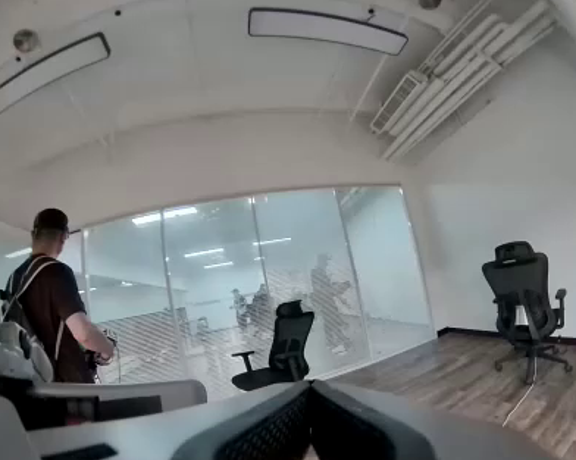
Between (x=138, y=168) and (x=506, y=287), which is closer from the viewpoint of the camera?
(x=506, y=287)

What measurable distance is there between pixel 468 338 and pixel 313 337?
2.04 metres

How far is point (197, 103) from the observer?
2515mm

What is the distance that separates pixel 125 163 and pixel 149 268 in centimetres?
140.3

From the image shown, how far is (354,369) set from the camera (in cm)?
228.3

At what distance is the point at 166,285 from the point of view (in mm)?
2303

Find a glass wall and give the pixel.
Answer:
(240,277)

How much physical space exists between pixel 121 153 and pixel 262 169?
1895 mm

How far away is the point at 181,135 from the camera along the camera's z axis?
279.6 cm

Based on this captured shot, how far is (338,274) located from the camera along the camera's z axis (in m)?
2.60

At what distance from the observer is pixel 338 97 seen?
106.53 inches

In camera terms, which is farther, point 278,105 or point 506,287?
point 278,105

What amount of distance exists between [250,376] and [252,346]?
0.56 m

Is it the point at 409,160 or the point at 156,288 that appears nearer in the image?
the point at 156,288

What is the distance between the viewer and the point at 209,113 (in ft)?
8.74

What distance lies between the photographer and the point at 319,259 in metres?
2.62

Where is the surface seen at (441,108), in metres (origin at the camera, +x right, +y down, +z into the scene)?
(1.674, -1.466, 2.090)

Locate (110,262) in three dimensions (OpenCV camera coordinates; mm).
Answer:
(-2081, 297, 2270)
